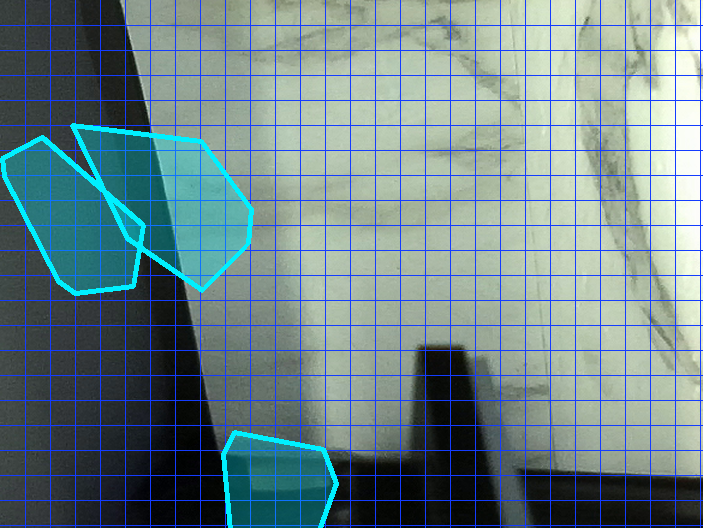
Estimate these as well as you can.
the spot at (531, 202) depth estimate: 495 millimetres
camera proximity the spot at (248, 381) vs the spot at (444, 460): the spot at (444, 460)
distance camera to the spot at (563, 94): 476 millimetres
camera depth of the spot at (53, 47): 516 millimetres
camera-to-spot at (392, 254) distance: 525 millimetres
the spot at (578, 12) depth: 464 millimetres
